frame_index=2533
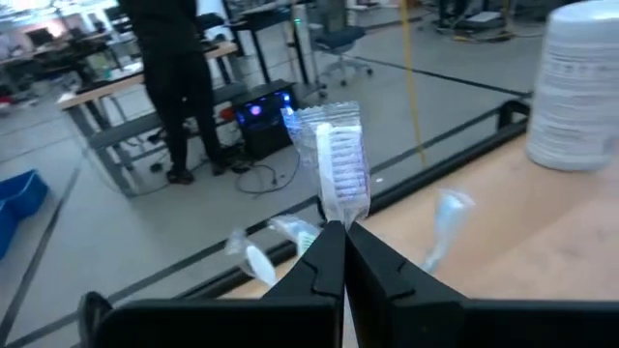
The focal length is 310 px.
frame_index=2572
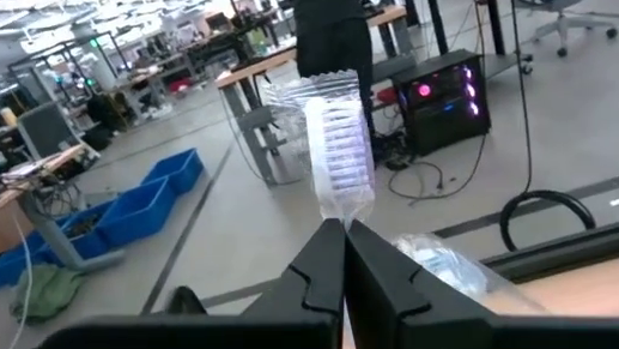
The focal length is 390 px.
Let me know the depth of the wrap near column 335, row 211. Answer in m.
~0.11 metres
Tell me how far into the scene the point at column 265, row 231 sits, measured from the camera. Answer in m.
~2.28 metres
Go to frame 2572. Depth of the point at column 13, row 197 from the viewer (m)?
~1.94 metres
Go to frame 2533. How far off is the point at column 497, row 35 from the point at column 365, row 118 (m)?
~2.22 metres
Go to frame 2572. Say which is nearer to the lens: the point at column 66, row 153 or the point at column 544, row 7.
the point at column 66, row 153
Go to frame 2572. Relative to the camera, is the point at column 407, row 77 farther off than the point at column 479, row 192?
yes
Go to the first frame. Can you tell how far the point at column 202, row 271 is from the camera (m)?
~1.65 metres
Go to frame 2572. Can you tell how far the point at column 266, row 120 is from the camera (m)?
~2.55 metres
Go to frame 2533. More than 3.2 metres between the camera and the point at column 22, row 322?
no
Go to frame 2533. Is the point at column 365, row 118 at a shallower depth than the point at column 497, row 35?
yes
